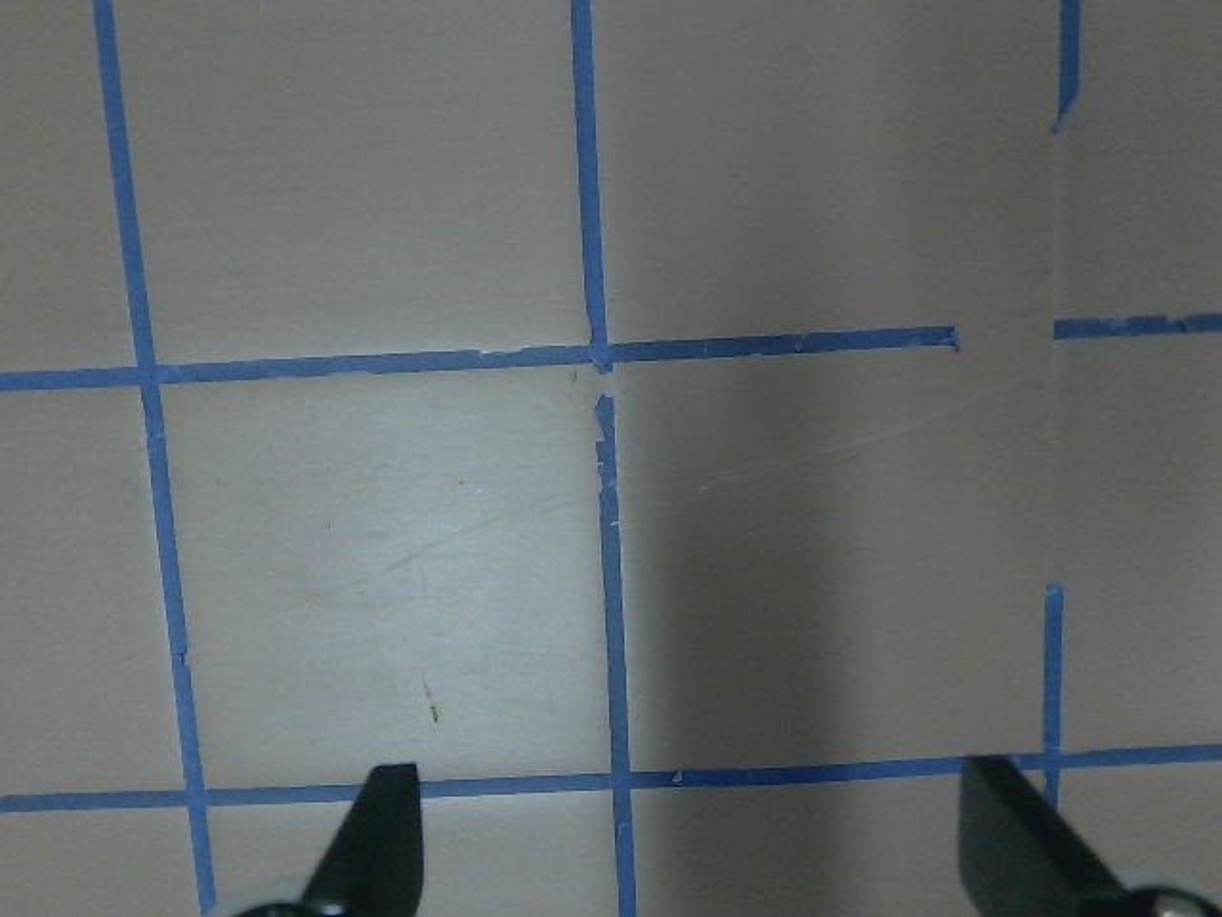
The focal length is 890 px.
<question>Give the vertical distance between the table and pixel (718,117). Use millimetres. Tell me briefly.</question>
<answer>Pixel (718,117) is 0 millimeters above the table.</answer>
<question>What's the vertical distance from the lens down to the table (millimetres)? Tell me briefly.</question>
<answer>The lens's height over the table is 466 millimeters.</answer>
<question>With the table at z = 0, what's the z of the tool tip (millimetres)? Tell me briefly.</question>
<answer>The fingertips are 315 millimeters off the table.</answer>
